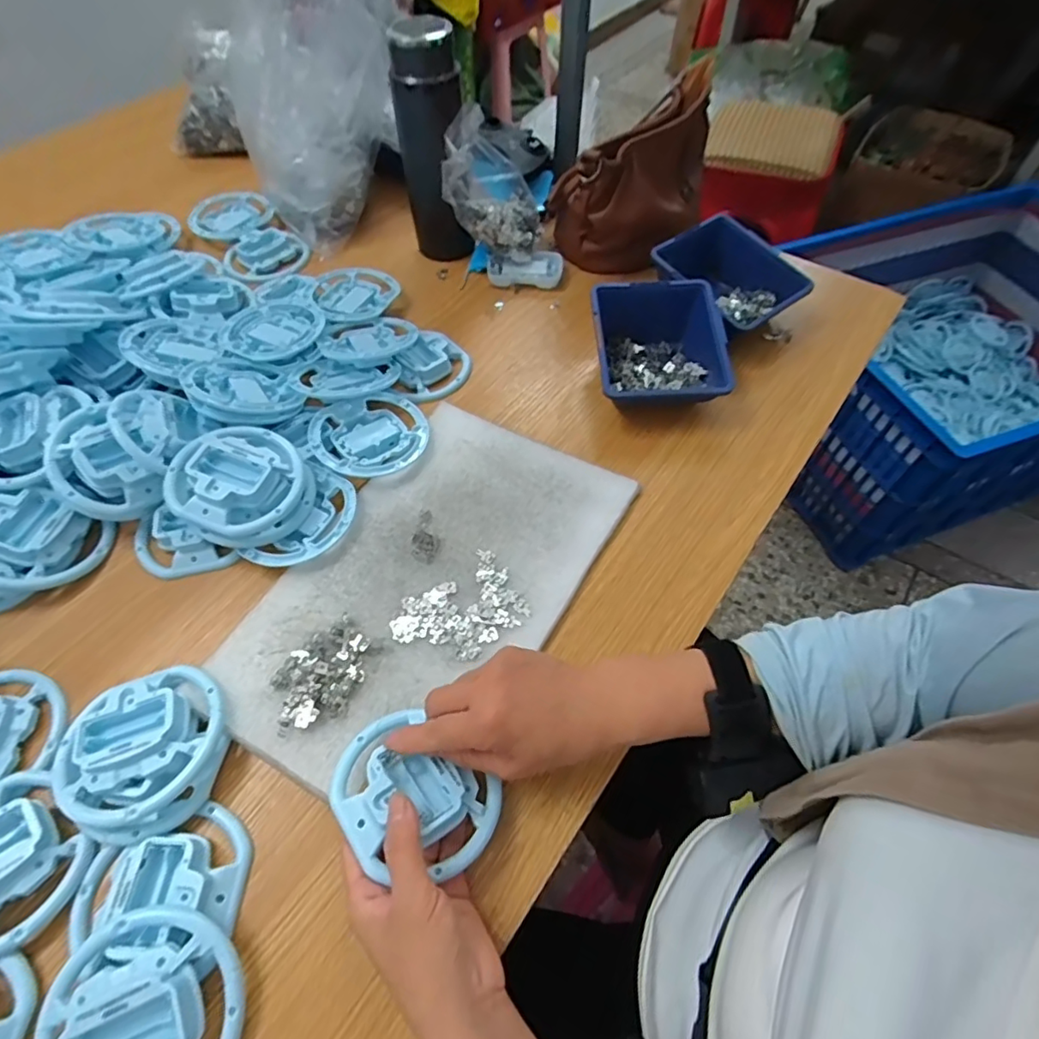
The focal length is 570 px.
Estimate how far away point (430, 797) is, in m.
0.335
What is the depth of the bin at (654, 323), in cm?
56.9
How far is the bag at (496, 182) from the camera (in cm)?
65.2
